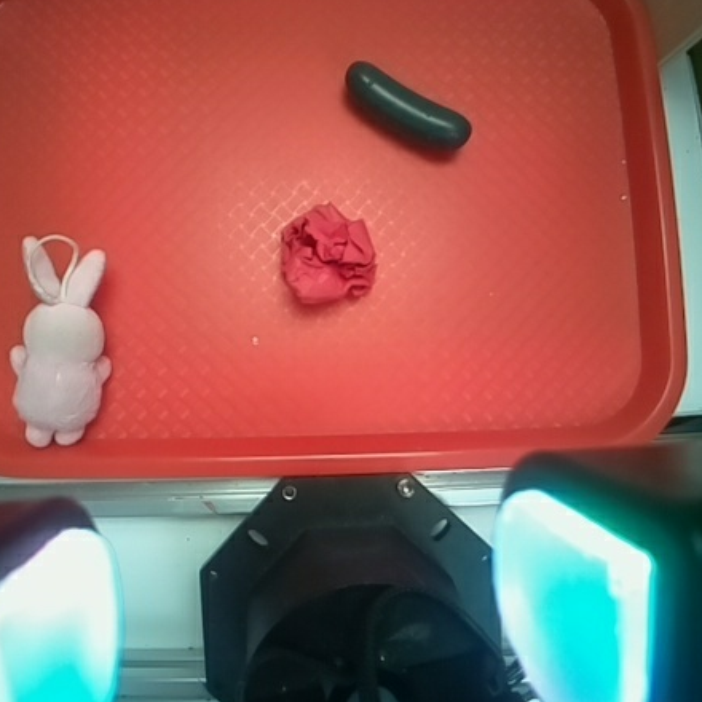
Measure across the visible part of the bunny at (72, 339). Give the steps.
True size: about 3.9 cm
Endpoints: (22, 343), (105, 338)
Apparent size = sqrt((105 - 22)^2 + (343 - 338)^2) = 83 px
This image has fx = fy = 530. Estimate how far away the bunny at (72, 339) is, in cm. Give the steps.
Depth = focal length * true size / apparent size = 530 * 3.9 / 83 = 24.9 cm
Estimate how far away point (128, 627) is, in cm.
27.6
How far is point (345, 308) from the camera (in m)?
0.29
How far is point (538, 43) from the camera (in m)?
0.30
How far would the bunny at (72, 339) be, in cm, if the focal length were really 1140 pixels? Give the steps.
Depth = focal length * true size / apparent size = 1140 * 3.9 / 83 = 53.6 cm
